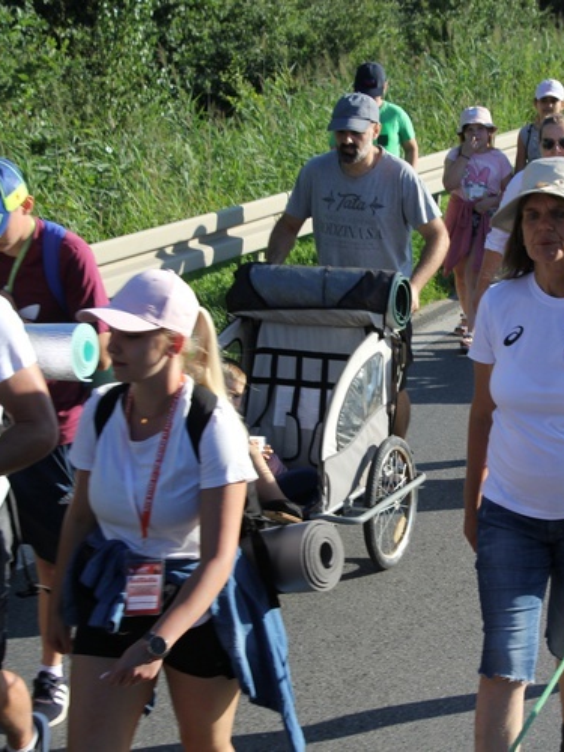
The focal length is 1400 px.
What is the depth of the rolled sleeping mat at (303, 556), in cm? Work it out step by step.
Edges: (268, 556), (345, 556)
Actual span ~ 20.3 cm
Span in the image = 345 - 268 = 77 px
Depth = focal length * actual span / span in the image = 1400 * 20.3 / 77 = 369.1 cm
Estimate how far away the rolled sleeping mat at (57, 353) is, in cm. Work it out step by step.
Edges: (33, 349), (99, 349)
Actual span ~ 20.5 cm
Span in the image = 99 - 33 = 66 px
Depth = focal length * actual span / span in the image = 1400 * 20.5 / 66 = 434.8 cm
